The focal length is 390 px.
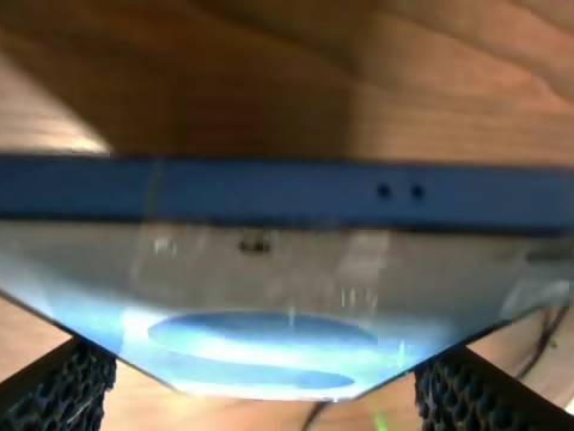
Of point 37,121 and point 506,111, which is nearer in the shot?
point 37,121

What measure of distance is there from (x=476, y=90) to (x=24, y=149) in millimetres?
147

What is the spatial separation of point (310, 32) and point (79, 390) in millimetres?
109

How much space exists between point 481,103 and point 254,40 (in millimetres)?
88

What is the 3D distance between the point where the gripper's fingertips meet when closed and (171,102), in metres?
0.07

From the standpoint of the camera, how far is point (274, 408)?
9.61 inches

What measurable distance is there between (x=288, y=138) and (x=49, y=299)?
8.7 cm

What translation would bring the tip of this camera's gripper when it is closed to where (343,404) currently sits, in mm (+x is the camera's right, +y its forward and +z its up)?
(45, 176, -97)

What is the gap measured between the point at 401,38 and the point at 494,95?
1.90 inches

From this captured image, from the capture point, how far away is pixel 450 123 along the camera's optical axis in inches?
5.73

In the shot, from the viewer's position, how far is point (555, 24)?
13.3 cm

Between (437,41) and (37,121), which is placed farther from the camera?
(437,41)

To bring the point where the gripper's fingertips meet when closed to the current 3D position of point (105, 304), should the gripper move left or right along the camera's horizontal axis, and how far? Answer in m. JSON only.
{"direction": "left", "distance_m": 0.024}

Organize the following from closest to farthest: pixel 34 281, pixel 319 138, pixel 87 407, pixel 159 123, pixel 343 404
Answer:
pixel 34 281, pixel 87 407, pixel 159 123, pixel 319 138, pixel 343 404

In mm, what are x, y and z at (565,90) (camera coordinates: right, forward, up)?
(106, 153, 48)

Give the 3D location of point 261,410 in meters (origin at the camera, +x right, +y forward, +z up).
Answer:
(-0.016, 0.240, -0.121)

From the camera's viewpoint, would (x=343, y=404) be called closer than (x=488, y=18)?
No

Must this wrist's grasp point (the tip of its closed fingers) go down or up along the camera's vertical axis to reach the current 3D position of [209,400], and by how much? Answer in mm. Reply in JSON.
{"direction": "down", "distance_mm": 70}

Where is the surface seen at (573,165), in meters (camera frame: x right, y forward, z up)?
(0.130, 0.182, 0.023)

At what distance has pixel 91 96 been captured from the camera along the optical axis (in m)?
0.10

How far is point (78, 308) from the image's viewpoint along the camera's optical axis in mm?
64

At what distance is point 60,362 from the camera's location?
77 millimetres

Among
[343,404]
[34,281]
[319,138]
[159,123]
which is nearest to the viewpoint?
[34,281]

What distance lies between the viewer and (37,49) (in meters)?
0.09

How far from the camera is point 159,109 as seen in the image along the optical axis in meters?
0.11

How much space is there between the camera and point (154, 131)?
0.11 metres

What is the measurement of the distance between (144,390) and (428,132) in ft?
0.58
